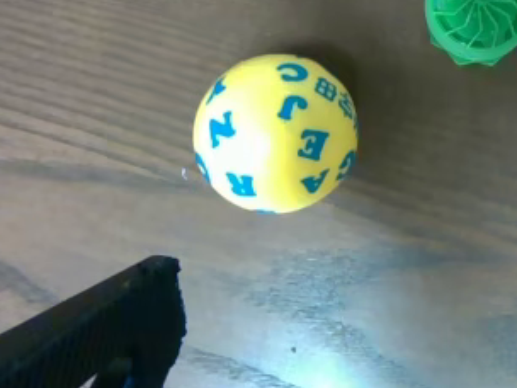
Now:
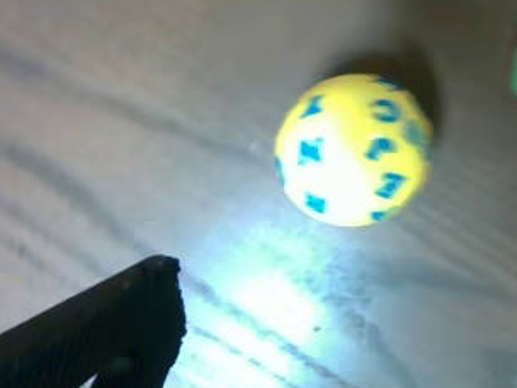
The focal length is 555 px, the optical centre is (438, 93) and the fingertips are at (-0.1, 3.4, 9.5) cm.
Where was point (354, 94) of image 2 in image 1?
[257, 64]
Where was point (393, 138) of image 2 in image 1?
[305, 95]
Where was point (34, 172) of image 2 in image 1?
out of view
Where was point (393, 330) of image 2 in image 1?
[377, 329]
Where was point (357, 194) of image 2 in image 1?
[281, 160]
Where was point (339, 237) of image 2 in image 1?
[293, 242]
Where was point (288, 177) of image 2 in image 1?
[209, 167]
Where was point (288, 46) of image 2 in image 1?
[198, 63]
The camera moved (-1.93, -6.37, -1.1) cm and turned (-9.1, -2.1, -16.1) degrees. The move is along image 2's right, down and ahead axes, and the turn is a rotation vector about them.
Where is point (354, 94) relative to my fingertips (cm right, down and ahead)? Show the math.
In image 1: (257, 64)
Lens distortion: small
Corrected for the turn = (257, 64) rotated by (9.1, 2.1, 16.1) degrees = (302, -72)
Parallax in y = -72 − 94 = -166 px
Pixels from centre = -72 − 93 = -165 px
Depth = (focal length × move down − pixels from centre × move ahead) ÷ parallax = (555 × (-6.37) − (-165) × (-1.1)) ÷ (-166) = (-3535.35 − 181.5) ÷ (-166) = -3716.85 ÷ (-166) = 22.4 cm
Right of the camera = (x − centre x) × depth ÷ focal length = (354 − 438) × 22.4 ÷ 555 = -3.4 cm
Down from the camera = (y − centre y) × depth ÷ focal length = (94 − 93) × 22.4 ÷ 555 = 0.0 cm
Offset = (right, down, depth) − fingertips = (-3.4, 0.0, 22.4) − (-0.1, 3.4, 9.5) = (-3.3, -3.4, 12.9) cm
Would the fingertips close on that exact spot? no
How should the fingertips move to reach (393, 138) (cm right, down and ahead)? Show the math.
In image 1: (305, 95)
Lens distortion: small
Corrected for the turn = (305, 95) rotated by (9.1, 2.1, 16.1) degrees = (341, -27)
Parallax in y = -27 − 138 = -165 px
Pixels from centre = -27 − 93 = -120 px
Depth = (focal length × move down − pixels from centre × move ahead) ÷ parallax = (555 × (-6.37) − (-120) × (-1.1)) ÷ (-165) = (-3535.35 − 132) ÷ (-165) = -3667.35 ÷ (-165) = 22.2 cm
Right of the camera = (x − centre x) × depth ÷ focal length = (393 − 438) × 22.2 ÷ 555 = -1.8 cm
Down from the camera = (y − centre y) × depth ÷ focal length = (138 − 93) × 22.2 ÷ 555 = 1.8 cm
Offset = (right, down, depth) − fingertips = (-1.8, 1.8, 22.2) − (-0.1, 3.4, 9.5) = (-1.7, -1.6, 12.7) cm
Would the fingertips close on that exact spot? no
